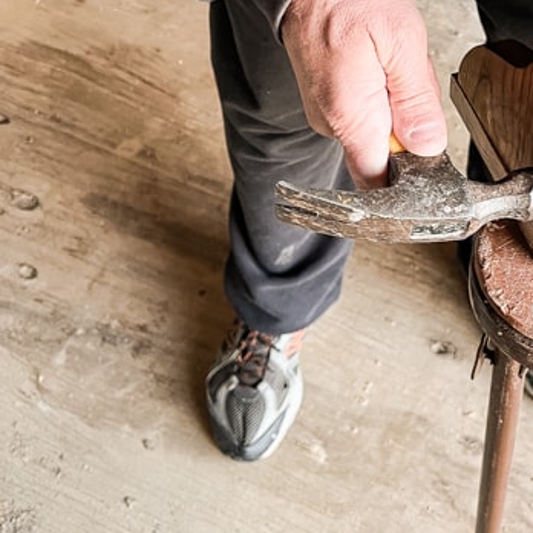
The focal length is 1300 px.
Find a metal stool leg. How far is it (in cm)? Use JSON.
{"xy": [493, 490], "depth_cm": 109.3}
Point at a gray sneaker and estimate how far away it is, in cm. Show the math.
Location: (255, 391)
Opposite edges: (239, 458), (265, 334)
Span in the image = sqrt((265 - 239)**2 + (458 - 334)**2) = 127 px
Physical span ~ 13.7 cm
Depth = focal length * physical span / span in the image = 1300 * 13.7 / 127 = 140.2 cm
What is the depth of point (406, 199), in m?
0.83
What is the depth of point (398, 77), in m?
0.84
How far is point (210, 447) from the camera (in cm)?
142.4
